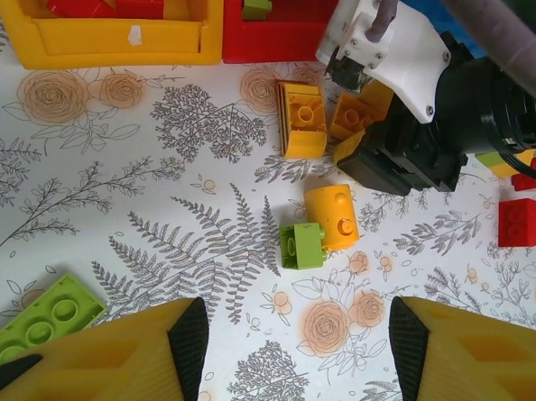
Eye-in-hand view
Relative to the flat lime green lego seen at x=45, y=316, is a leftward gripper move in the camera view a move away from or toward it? Toward
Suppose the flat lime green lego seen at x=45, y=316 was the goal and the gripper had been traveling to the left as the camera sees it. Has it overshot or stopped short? Stopped short
